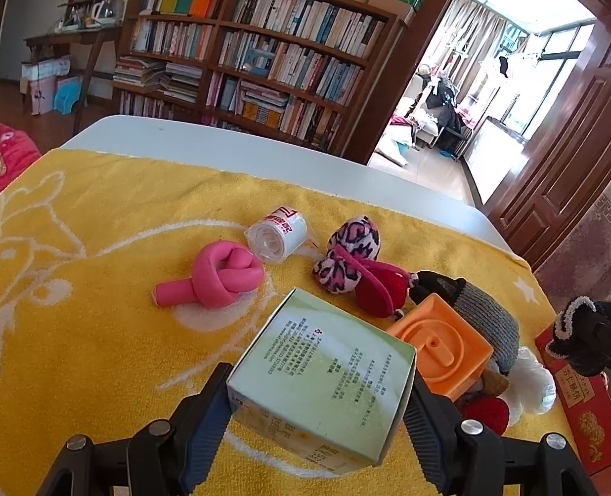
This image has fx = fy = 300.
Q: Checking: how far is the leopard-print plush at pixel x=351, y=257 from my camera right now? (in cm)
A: The camera is 22.2 centimeters from the leopard-print plush at pixel x=351, y=257.
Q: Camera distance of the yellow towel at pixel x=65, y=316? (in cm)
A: I'd say 14.6 centimeters.
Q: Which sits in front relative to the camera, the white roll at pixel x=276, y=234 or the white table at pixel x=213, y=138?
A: The white roll is nearer.
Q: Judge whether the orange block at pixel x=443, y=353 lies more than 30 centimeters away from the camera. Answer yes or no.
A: no
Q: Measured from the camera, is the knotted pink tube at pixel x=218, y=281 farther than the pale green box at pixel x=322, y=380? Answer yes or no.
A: yes
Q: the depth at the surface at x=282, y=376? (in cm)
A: Depth: 8.1 centimeters.
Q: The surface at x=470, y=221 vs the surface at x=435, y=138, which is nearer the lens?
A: The nearer one is the surface at x=470, y=221.
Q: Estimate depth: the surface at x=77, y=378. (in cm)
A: The depth is 12.4 centimeters.
